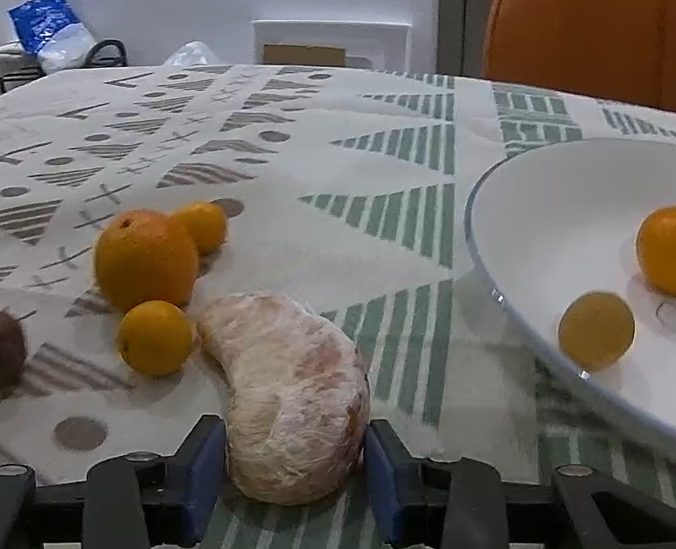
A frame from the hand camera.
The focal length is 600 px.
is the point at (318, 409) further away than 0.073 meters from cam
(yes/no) Yes
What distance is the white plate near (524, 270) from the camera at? 0.217 meters
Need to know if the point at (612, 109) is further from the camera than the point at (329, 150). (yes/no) Yes
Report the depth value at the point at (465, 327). 0.216 meters
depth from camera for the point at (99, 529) 0.069 meters
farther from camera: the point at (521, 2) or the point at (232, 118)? The point at (521, 2)
